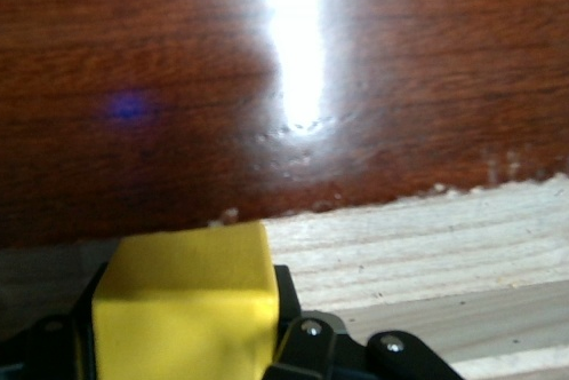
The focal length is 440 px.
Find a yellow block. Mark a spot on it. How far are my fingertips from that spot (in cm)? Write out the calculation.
Where the fingertips would meet: pixel (197, 288), depth ~ 16.4 cm
Yellow block: pixel (184, 306), depth ~ 11.7 cm
Forward = object depth - fingertip depth = 11.7 - 16.4 = -4.7 cm
Right of the fingertips ~ 0.0 cm
Down from the fingertips ~ -1.2 cm
Straight-line distance = sqrt(forward**2 + right**2 + down**2) = sqrt((-4.7)**2 + 0.0**2 + (-1.2)**2) = 4.9 cm
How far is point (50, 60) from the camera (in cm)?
7.8
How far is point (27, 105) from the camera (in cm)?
7.9
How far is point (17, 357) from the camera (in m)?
0.106
